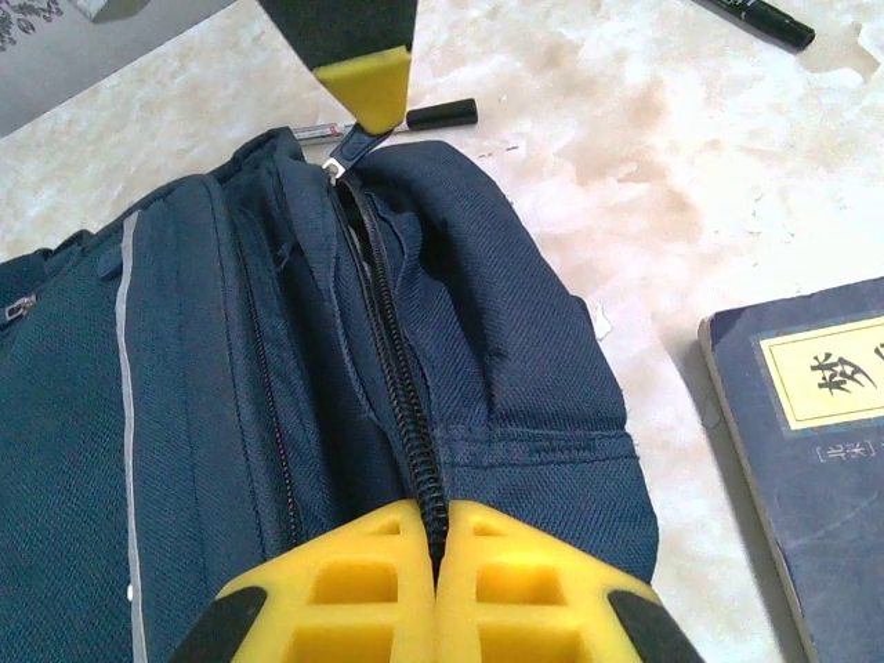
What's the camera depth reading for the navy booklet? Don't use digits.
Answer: sixteen centimetres
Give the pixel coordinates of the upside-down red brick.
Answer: not in frame
